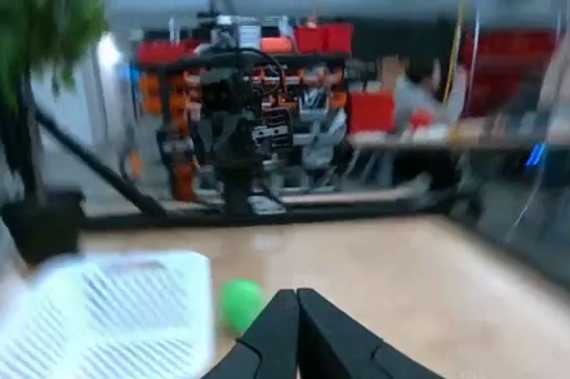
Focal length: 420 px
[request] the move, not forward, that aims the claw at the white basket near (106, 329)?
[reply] left: 15.0 cm and down: 16.6 cm
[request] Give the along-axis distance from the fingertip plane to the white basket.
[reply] roughly 23.9 cm
